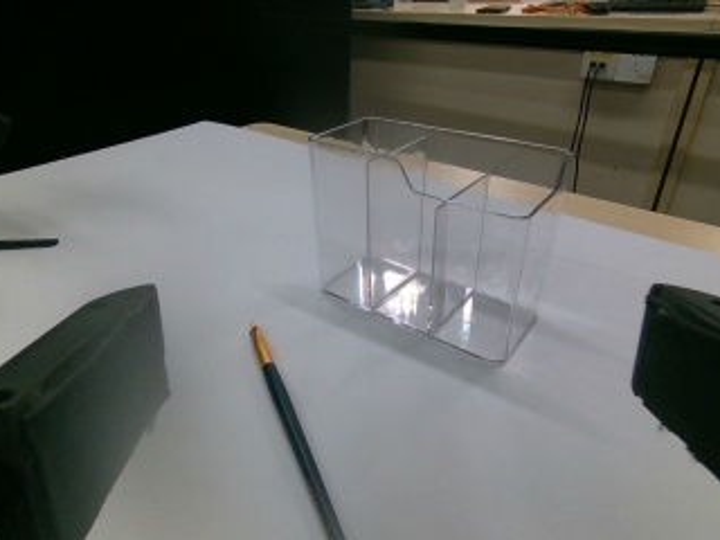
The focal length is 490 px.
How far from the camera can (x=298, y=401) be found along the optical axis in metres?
0.238

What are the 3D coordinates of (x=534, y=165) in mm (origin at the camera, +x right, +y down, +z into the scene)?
(91, -55, 256)

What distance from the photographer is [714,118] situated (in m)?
1.218

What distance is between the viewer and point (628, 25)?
116.1 centimetres

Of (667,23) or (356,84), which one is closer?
(667,23)

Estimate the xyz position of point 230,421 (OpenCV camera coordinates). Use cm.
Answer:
(-6.0, 7.1, 22.7)

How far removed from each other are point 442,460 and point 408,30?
47.21 inches

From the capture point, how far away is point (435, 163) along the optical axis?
0.960 ft

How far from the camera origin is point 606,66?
127.7 cm

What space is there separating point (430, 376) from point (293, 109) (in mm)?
1244

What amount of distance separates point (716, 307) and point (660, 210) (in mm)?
1527

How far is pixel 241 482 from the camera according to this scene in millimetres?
199

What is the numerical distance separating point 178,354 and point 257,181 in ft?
0.869

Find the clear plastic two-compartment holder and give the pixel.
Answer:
[439,241]

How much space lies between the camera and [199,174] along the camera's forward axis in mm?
514

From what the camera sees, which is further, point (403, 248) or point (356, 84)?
point (356, 84)

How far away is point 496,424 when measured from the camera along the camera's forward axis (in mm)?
224

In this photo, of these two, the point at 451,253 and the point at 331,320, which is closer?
the point at 451,253
